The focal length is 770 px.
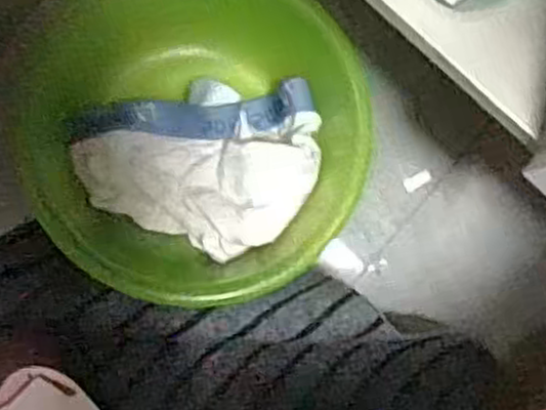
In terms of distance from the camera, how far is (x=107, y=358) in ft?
2.112

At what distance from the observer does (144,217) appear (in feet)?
2.257

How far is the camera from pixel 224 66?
0.719 m

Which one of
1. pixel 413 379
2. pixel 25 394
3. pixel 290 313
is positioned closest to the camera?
pixel 25 394

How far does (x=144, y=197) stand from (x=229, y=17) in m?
0.205

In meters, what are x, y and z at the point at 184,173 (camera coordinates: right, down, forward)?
(-0.076, -0.027, 0.660)

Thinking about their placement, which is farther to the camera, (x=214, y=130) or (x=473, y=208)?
(x=473, y=208)

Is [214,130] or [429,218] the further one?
[429,218]

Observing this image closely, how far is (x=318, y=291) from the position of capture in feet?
2.091

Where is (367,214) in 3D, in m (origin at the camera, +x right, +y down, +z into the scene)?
(0.089, 0.009, 0.737)

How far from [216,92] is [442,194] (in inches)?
9.79

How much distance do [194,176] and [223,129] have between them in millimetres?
48

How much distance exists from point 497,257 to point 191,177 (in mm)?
314

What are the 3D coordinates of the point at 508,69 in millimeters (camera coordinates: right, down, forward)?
(137, -79, 457)

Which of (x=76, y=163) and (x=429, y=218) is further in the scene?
(x=429, y=218)

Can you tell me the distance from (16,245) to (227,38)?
0.289 m

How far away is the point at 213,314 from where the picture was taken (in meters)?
0.646

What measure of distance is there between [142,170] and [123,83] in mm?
103

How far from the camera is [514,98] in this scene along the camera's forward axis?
460mm

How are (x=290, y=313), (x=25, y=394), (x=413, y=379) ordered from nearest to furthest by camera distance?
1. (x=25, y=394)
2. (x=290, y=313)
3. (x=413, y=379)

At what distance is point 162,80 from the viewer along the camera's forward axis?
28.45 inches

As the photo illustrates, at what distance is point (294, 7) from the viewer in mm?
641

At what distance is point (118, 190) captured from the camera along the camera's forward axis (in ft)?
2.231
